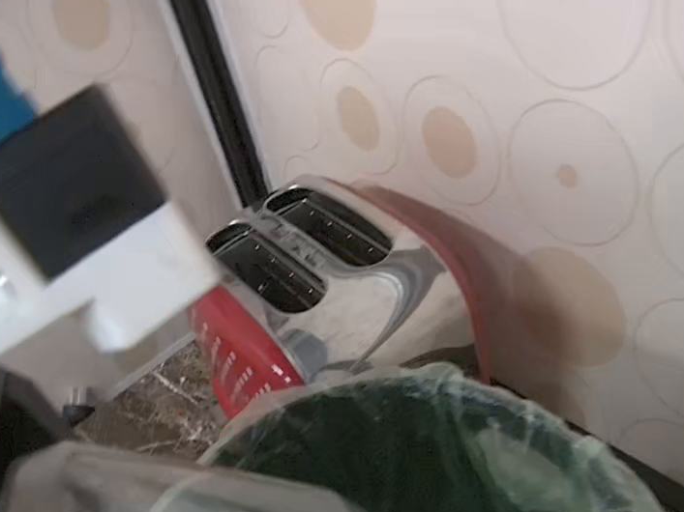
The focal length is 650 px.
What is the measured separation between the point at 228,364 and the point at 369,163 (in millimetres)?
248

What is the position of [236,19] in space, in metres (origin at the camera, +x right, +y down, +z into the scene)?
(-0.108, -0.216, 0.705)

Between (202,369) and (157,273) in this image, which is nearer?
(157,273)

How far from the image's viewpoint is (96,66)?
0.697m

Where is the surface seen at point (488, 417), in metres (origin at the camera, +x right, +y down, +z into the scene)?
(0.063, 0.066, 0.273)

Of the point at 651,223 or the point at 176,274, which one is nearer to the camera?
the point at 176,274

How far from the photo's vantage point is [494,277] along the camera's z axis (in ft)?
1.910

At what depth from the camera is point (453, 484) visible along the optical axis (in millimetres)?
306

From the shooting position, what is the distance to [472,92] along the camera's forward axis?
0.508 m

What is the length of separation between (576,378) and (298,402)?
350mm

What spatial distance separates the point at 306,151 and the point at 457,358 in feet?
1.077

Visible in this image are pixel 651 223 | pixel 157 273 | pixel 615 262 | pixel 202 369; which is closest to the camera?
pixel 157 273

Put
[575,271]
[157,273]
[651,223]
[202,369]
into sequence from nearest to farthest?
1. [157,273]
2. [651,223]
3. [575,271]
4. [202,369]

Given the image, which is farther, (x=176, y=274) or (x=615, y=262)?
(x=615, y=262)

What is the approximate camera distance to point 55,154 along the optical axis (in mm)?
132

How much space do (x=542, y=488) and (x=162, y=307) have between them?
7.54 inches

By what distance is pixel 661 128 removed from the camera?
406 mm

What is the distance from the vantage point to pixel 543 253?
526mm

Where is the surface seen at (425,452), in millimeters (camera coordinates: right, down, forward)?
(40, 89, 301)

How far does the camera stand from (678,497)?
0.495 meters

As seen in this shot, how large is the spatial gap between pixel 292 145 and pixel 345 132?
4.18 inches

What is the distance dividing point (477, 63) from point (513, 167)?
0.249 feet

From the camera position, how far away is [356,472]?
0.313 m
